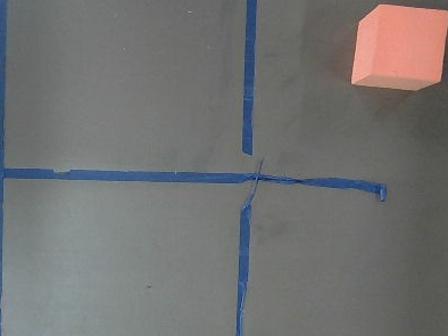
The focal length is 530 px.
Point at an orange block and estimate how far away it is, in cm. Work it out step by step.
Position in the image: (401, 46)
Edge pixels: (355, 42), (445, 52)
Size in pixels = sqrt((445 - 355)^2 + (52 - 42)^2) = 91 px
Real size: about 7.9 cm
Depth = focal length * real size / size in pixels = 530 * 7.9 / 91 = 46.0 cm
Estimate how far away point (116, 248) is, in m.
0.52
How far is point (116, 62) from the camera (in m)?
0.51
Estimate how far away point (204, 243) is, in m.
0.52
